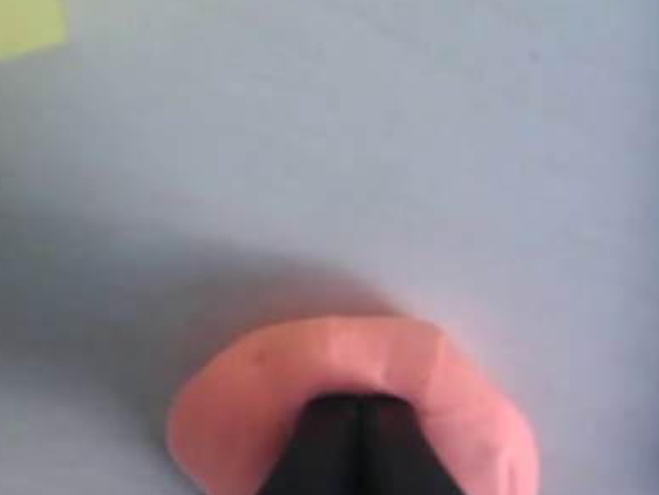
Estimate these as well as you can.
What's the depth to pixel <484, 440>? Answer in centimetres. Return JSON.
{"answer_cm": 11.6}
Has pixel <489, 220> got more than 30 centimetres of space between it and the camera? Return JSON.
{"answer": false}
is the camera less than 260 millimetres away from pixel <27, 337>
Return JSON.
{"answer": true}
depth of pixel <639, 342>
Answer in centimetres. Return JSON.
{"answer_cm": 12.4}
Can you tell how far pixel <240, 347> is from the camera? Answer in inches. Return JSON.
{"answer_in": 4.9}
